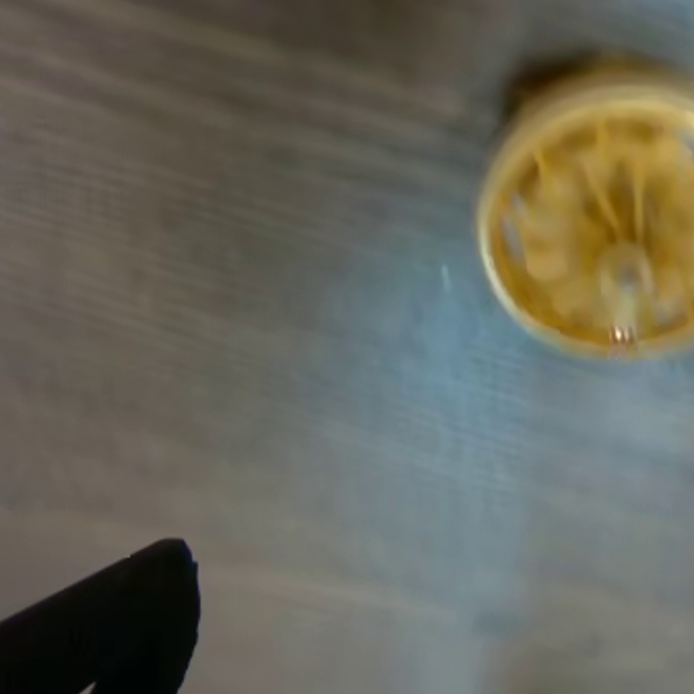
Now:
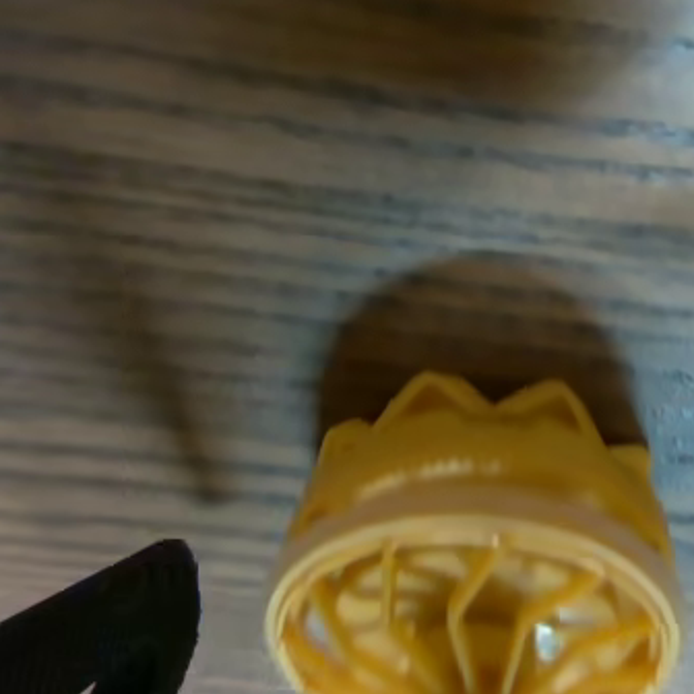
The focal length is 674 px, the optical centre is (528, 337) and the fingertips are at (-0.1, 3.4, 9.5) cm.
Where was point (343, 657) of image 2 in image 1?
[524, 264]
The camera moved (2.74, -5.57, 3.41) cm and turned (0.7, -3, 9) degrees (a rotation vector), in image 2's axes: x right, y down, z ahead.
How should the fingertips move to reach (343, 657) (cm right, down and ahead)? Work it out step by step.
Match in image 1: (524, 264)
Lens distortion: small
With the camera's turn undone = (524, 264) rotated by (-0.7, 3, -9) degrees = (548, 271)
Shift in y = 271 - 657 = -386 px
Pixels from centre = 271 - 337 = -66 px
Depth = (focal length × move down - pixels from centre × move ahead) / shift = (674 × (-5.57) - (-66) × 3.41) / (-386) = (-3754.18 - (-225.06)) / (-386) = -3529.12 / (-386) = 9.1 cm
Right of the camera = (x - centre x) × depth / focal length = (343 - 528) × 9.1 / 674 = -2.5 cm
Down from the camera = (y - centre y) × depth / focal length = (657 - 337) × 9.1 / 674 = 4.3 cm
Offset = (right, down, depth) - fingertips = (-2.5, 4.3, 9.1) - (-0.1, 3.4, 9.5) = (-2.4, 0.9, -0.4) cm
Would the fingertips close on that exact spot? maybe
